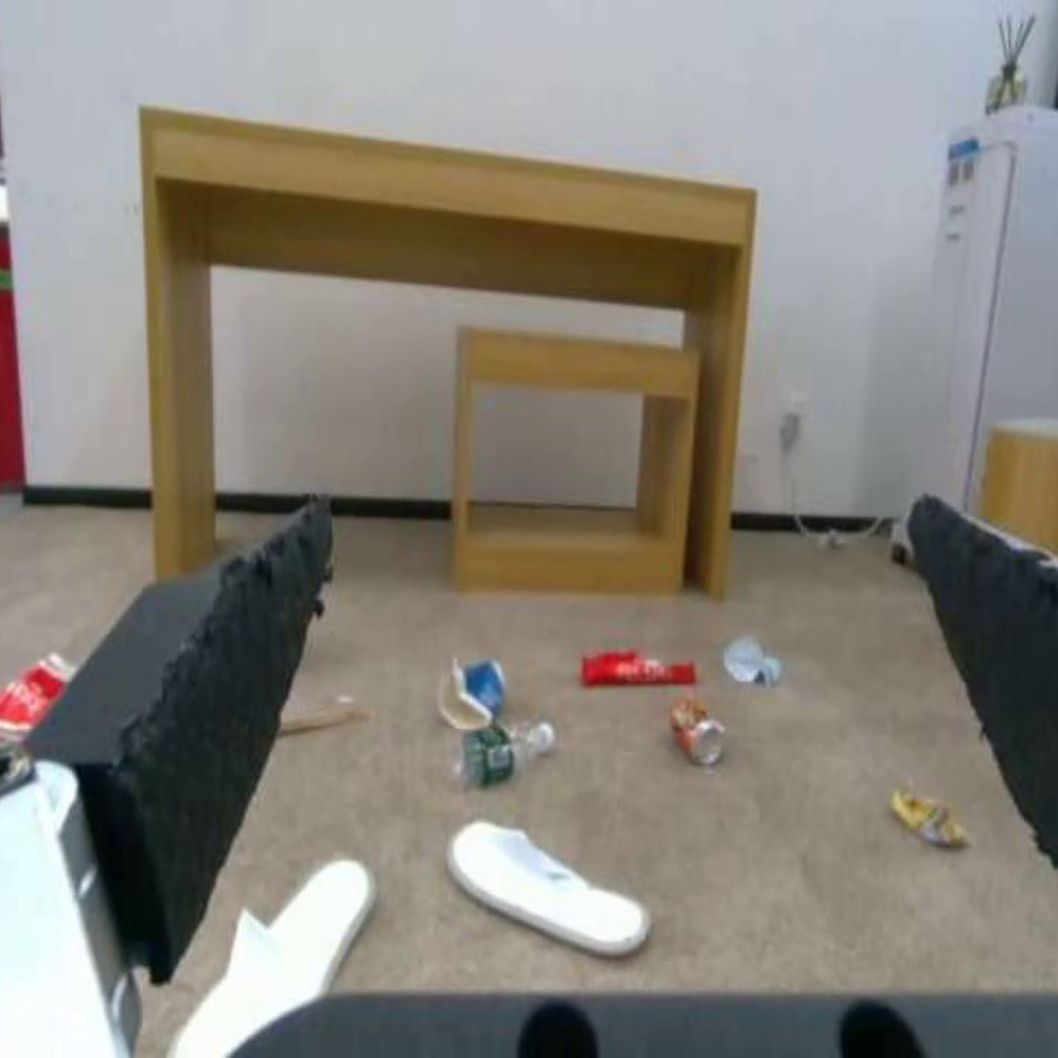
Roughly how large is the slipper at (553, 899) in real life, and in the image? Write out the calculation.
Physical span ~ 25.2 cm
Edges: (454, 837), (635, 950)
Span in pixels = sqrt((635 - 454)**2 + (950 - 837)**2) = 213 px
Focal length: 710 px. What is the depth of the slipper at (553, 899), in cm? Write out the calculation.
Depth = focal length * physical span / span in pixels = 710 * 25.2 / 213 = 84.0 cm
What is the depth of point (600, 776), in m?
1.104
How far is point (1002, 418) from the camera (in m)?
2.006
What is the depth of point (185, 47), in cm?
199.4
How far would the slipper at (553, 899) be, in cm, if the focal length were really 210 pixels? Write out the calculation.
Depth = focal length * physical span / span in pixels = 210 * 25.2 / 213 = 24.8 cm
